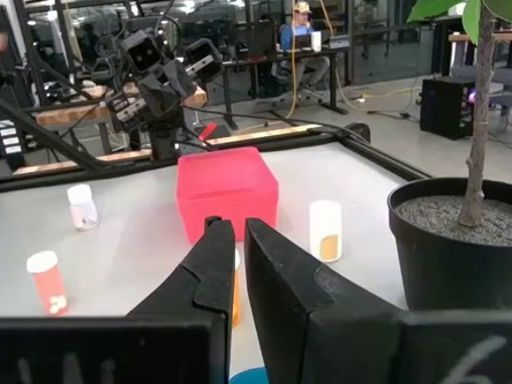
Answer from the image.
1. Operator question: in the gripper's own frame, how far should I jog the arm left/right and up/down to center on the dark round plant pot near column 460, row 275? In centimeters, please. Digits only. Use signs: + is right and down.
[15.9, 9.7]
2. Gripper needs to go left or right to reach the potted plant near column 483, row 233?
right
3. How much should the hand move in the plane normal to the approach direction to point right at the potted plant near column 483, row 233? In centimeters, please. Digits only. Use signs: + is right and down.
[19.1, 8.2]
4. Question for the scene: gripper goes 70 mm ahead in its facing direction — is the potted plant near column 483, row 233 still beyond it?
Yep
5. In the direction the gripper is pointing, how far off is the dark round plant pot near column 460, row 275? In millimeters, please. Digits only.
119
